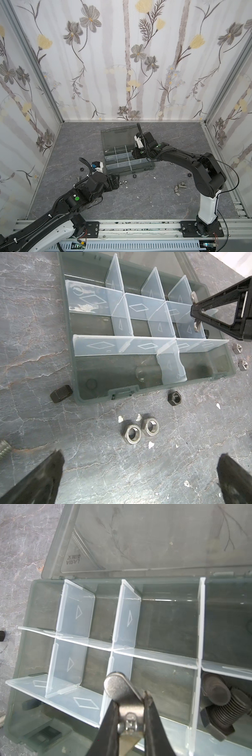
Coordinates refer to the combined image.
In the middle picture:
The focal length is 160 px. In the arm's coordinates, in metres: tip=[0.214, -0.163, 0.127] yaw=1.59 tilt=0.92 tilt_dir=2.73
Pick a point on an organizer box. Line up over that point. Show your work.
Organizer box: at (104, 383)
Going straight down, the gripper lands at: (90, 445)
Gap right in the picture ~ 0.010 m
Gap up in the picture ~ 0.077 m
Picture right, in the arm's axes = (cos(yaw), sin(yaw)) = (cos(1.59), sin(1.59)) = (-0.019, 1.000)
Picture up, in the arm's axes = (-sin(yaw), cos(yaw)) = (-1.000, -0.019)
Move = gap right * picture right + gap up * picture up = 0.010 * (-0.019, 1.000) + 0.077 * (-1.000, -0.019) = (-0.077, 0.009) m
Target = tip + move = (0.214, -0.163) + (-0.077, 0.009) = (0.137, -0.154) m
Distance to move = sqrt((-0.077)**2 + 0.009**2) = 0.078 m
Already lined up (within 0.02 m)? 0.078 >= 0.02, so no
